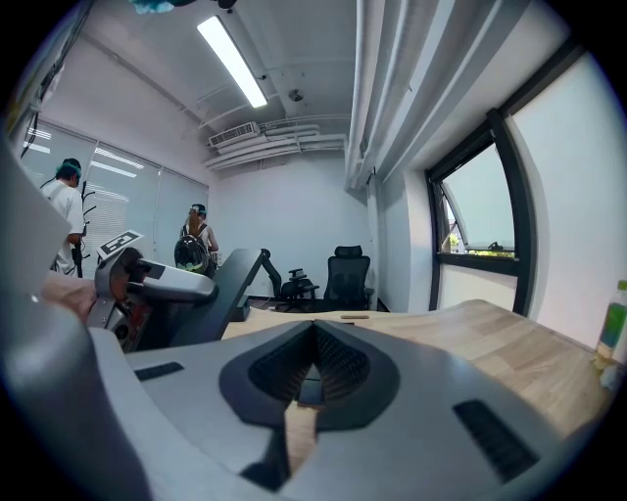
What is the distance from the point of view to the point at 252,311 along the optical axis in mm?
627

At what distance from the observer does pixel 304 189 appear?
7.994 ft

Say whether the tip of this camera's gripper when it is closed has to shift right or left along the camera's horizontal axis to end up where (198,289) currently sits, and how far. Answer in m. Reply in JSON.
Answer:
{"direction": "left", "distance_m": 0.107}

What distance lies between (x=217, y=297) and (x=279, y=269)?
2.427 m

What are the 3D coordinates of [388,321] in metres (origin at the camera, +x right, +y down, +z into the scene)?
(0.282, 0.275, 0.486)

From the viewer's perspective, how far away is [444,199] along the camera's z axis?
43.68 inches

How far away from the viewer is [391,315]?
53.0cm

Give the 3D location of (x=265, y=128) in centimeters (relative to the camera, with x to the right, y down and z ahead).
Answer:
(-81.7, -203.3, 204.1)

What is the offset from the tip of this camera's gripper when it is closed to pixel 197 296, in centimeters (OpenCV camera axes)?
(-10.7, -0.5, 1.3)

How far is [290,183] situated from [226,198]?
4.414 feet

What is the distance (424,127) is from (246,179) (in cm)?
284.7

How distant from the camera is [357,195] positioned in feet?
7.622

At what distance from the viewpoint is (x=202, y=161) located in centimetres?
220.6

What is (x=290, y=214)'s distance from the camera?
2465 millimetres

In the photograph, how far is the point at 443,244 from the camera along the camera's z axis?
112.4 cm

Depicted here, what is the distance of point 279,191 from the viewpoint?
2494 millimetres

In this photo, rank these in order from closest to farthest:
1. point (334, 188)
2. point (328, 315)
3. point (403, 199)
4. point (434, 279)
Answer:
point (328, 315) → point (434, 279) → point (403, 199) → point (334, 188)

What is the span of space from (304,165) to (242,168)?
1.285 m

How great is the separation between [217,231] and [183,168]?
1327mm

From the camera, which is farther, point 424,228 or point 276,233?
point 276,233

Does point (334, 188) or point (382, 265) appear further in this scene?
point (334, 188)

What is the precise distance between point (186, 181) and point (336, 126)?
2.728 meters

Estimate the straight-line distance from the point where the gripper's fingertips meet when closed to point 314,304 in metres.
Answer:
1.445

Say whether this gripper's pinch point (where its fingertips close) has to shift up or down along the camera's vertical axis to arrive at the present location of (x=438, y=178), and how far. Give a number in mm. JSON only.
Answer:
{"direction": "up", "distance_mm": 687}

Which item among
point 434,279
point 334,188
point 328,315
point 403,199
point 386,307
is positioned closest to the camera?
point 328,315

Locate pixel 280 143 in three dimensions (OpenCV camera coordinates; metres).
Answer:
(-0.514, -1.663, 2.026)

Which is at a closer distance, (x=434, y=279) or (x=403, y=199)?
(x=434, y=279)
